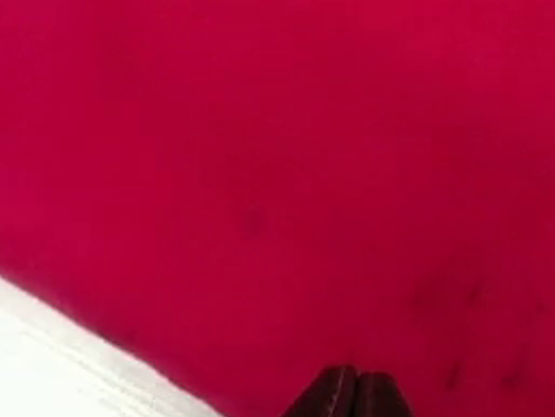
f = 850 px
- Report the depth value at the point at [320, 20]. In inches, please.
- About 7.7 inches
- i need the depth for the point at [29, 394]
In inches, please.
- About 8.9 inches
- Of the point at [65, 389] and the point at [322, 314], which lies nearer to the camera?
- The point at [322, 314]
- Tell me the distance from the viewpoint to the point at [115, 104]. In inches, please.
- About 7.7 inches
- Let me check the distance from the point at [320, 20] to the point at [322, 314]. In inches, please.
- About 2.6 inches
